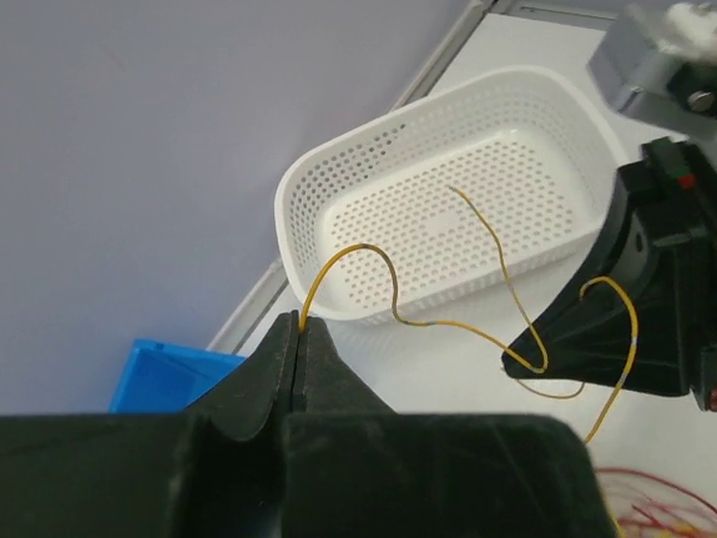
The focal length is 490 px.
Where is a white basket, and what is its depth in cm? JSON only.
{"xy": [513, 137], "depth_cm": 60.7}
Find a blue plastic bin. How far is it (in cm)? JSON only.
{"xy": [163, 376], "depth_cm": 56.2}
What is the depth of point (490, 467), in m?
0.03
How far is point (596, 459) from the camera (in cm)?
43.4
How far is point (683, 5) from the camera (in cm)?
14.6
